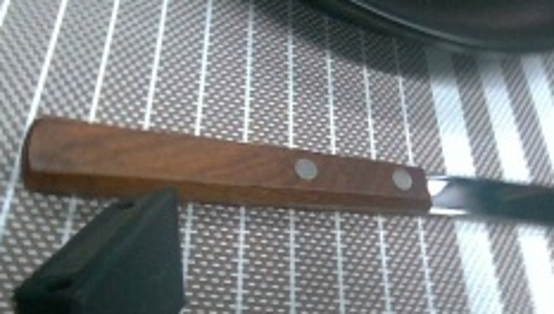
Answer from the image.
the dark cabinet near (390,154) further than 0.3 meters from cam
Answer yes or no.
I can't find the dark cabinet in this picture.
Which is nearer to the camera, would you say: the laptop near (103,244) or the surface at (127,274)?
I don't see the laptop anywhere in the frame.
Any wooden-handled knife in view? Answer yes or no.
Yes
